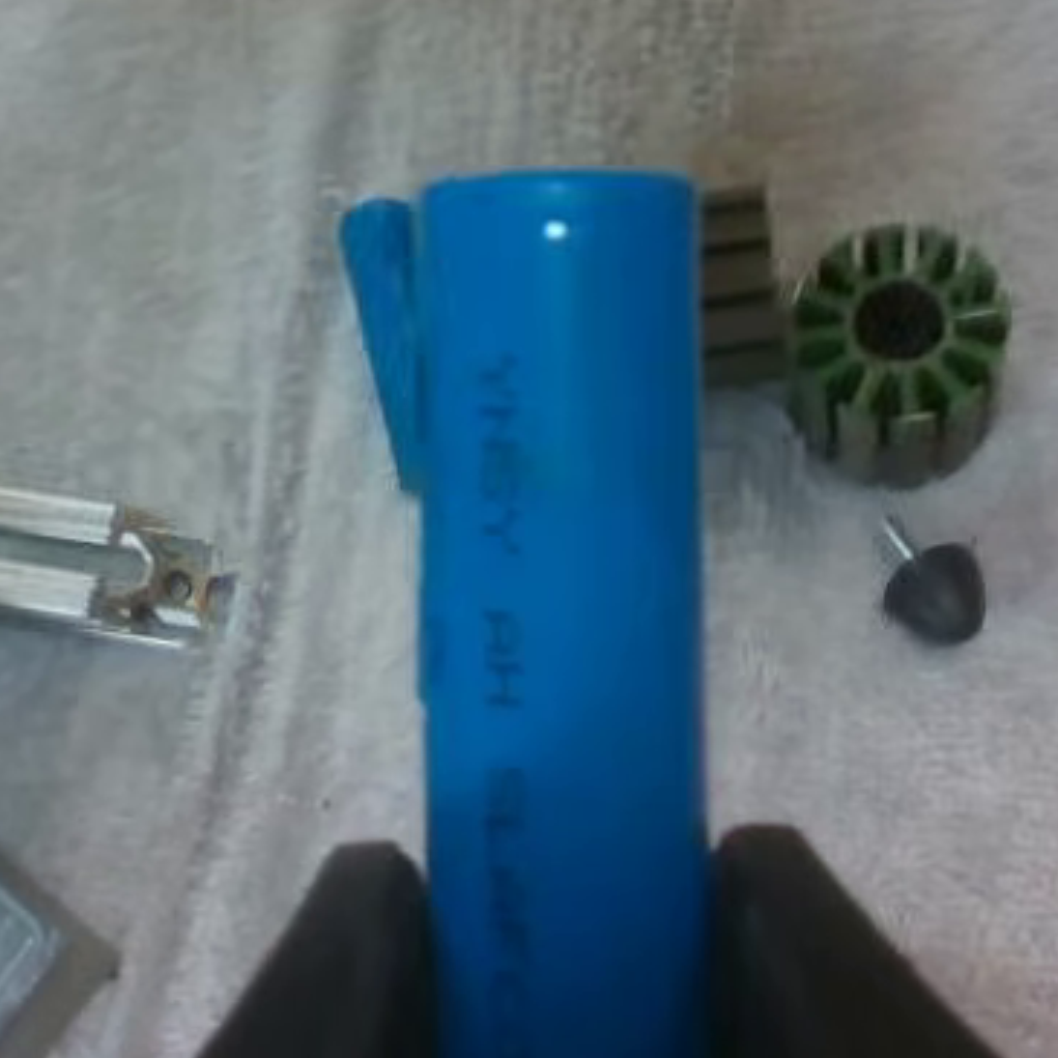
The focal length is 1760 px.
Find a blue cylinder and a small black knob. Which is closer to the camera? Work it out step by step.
Blue cylinder: at (555, 279), depth ≈ 9.0 cm
Small black knob: at (934, 592), depth ≈ 33.4 cm
Depths: 9.0 < 33.4
Closer to the camera: blue cylinder
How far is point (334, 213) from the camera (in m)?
0.404
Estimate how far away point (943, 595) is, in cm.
33.4
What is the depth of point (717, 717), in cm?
34.8
